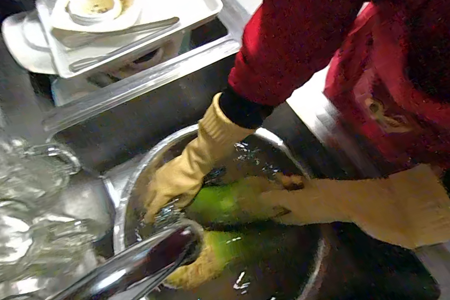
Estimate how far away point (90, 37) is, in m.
0.51
